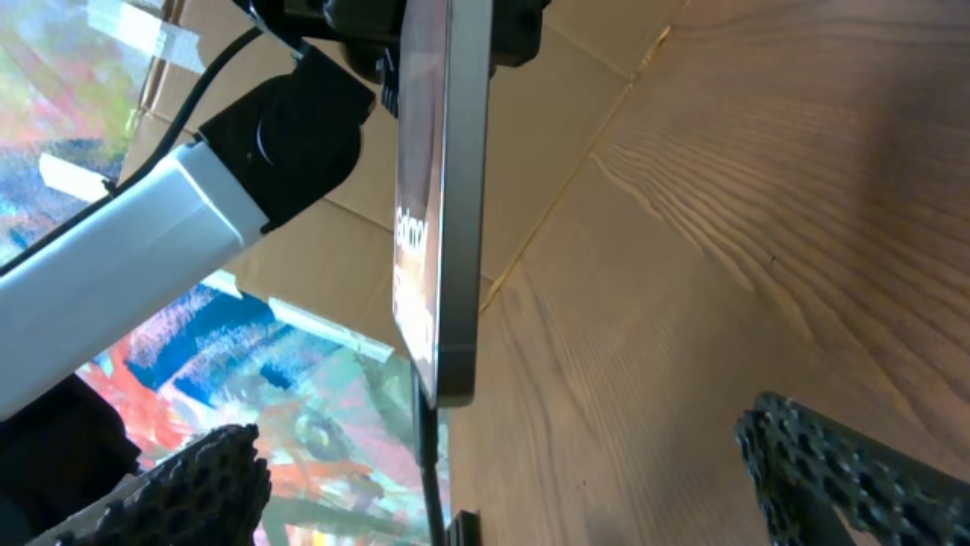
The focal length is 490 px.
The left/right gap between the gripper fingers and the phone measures 0.004 m left.
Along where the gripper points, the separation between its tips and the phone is 0.017 m.
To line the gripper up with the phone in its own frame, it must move 0.056 m up.
